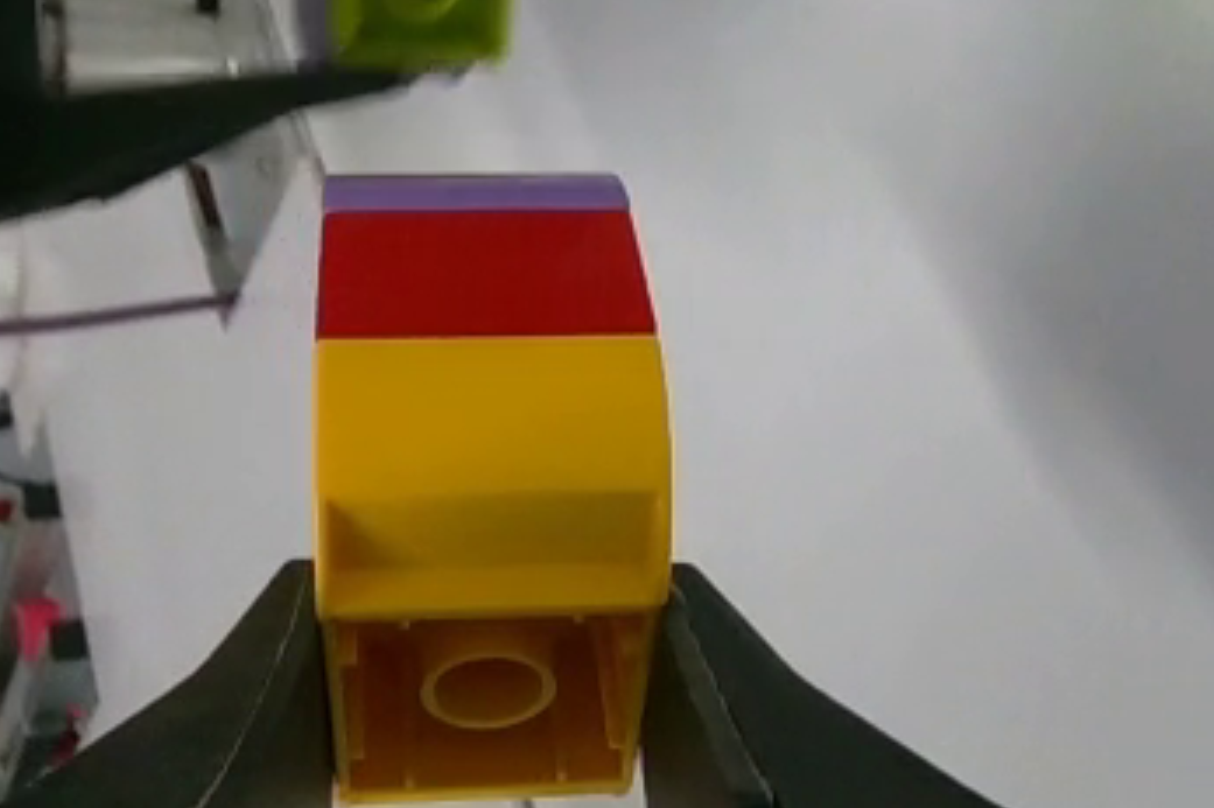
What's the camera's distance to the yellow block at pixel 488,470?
About 12.1 cm.

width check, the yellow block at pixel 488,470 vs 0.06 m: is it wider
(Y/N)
N

